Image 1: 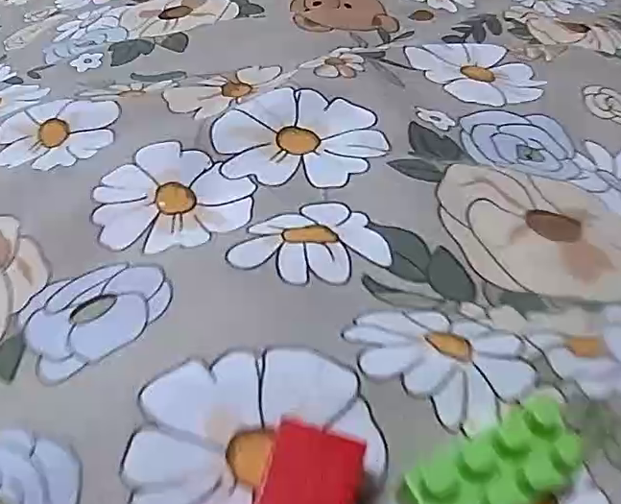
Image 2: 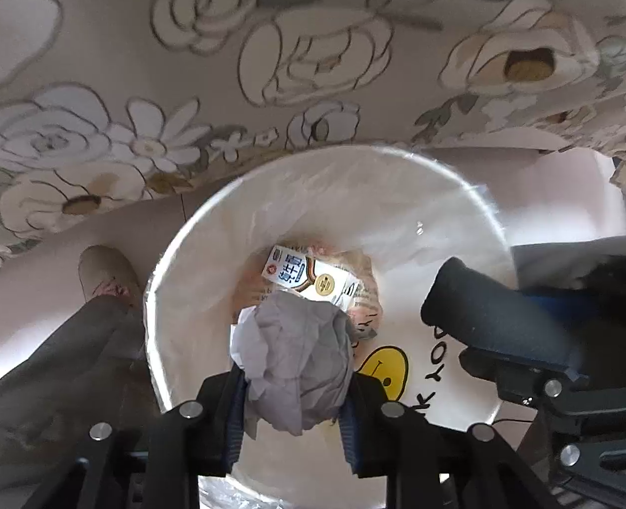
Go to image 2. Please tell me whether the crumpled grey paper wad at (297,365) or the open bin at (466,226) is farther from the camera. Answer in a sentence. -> That would be the open bin.
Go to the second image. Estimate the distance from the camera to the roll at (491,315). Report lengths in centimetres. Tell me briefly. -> Around 10.9 cm.
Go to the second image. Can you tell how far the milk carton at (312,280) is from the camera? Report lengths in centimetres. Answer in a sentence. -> Its depth is about 36.7 cm.
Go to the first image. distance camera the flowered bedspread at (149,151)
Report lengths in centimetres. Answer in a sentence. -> It's about 25.0 cm away.
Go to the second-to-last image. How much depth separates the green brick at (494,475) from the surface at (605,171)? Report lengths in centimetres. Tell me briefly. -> by 12.9 cm
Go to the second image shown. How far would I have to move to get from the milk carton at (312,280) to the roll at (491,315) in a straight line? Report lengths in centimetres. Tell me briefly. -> Roughly 26.9 cm in a straight line.
